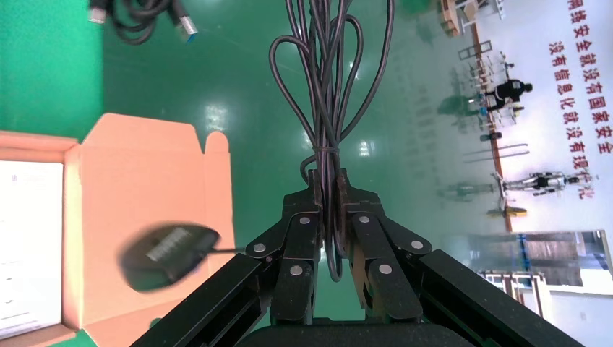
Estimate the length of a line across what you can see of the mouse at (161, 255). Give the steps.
Actual size ~ 14.5 cm
Opposite edges: (123, 273), (215, 231)
Size in pixels = sqrt((215 - 123)**2 + (273 - 231)**2) = 101 px
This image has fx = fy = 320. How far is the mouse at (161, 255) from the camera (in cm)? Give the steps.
Distance = focal length * actual size / size in pixels = 320 * 14.5 / 101 = 45.9 cm
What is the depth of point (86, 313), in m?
0.377
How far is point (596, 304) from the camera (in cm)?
369.0
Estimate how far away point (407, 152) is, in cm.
163.5
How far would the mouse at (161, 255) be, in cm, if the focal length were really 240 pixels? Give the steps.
Distance = focal length * actual size / size in pixels = 240 * 14.5 / 101 = 34.5 cm
